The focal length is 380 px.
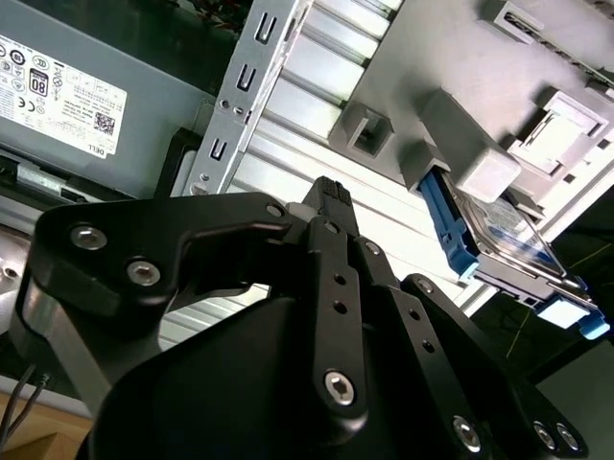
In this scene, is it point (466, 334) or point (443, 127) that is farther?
point (443, 127)

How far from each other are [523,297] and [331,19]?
254 mm

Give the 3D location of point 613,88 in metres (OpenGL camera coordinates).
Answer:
(0.238, 0.108, -0.291)

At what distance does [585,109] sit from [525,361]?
1745mm

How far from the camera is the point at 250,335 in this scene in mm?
76

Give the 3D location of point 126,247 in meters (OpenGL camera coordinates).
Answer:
(-0.036, -0.004, -0.075)

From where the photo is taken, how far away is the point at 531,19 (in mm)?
270

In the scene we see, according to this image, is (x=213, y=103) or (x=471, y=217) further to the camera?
(x=471, y=217)

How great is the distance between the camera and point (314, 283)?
90mm

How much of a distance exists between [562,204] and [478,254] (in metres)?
0.220

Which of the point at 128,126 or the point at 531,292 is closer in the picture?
the point at 128,126

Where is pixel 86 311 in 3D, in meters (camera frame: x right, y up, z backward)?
(-0.040, -0.015, -0.069)

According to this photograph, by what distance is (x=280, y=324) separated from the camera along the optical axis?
0.272ft

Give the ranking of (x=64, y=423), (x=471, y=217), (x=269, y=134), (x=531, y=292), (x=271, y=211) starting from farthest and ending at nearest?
1. (x=64, y=423)
2. (x=269, y=134)
3. (x=471, y=217)
4. (x=531, y=292)
5. (x=271, y=211)

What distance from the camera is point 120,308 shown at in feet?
0.218

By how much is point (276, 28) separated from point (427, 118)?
0.683 feet

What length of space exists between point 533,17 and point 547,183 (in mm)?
157

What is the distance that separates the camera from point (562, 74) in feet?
1.012

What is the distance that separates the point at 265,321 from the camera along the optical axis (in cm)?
8.1

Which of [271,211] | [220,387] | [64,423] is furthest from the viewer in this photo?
[64,423]

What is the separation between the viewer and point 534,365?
172.5cm

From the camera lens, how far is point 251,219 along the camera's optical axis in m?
0.105

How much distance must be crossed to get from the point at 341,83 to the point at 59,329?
0.308 metres
